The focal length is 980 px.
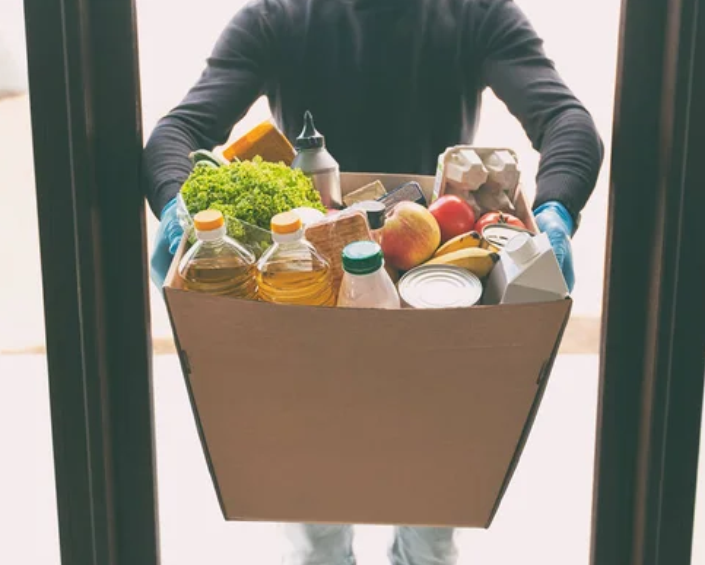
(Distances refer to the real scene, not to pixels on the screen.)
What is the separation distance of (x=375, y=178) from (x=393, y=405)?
369 millimetres

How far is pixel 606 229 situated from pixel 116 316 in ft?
2.15

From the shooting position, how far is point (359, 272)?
0.95m

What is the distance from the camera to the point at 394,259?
43.5 inches

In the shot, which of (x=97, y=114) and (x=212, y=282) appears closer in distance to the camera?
(x=212, y=282)

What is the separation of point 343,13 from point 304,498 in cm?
67

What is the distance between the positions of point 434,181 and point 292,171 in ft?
0.71

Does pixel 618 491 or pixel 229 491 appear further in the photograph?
pixel 618 491

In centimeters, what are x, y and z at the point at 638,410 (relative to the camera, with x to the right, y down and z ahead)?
(39, 17, 132)

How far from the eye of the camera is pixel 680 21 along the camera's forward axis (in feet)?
3.76

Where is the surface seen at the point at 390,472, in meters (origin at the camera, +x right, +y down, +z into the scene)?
(0.04, 0.21, 1.08)

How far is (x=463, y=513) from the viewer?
3.64 feet

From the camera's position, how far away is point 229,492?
1122 mm

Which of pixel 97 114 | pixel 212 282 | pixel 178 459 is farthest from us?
pixel 178 459

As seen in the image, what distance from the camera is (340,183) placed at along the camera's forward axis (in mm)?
1278

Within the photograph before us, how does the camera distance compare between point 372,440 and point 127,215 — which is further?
point 127,215

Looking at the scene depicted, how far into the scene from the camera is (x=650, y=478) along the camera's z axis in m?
1.32

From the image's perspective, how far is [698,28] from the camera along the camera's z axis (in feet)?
3.76

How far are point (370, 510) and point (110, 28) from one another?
66cm

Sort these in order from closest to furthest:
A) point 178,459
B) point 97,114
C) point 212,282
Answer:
point 212,282 < point 97,114 < point 178,459

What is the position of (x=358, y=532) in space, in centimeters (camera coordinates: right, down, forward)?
(1, 45, 178)

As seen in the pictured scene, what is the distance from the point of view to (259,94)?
1359 mm

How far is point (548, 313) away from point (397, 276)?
23cm
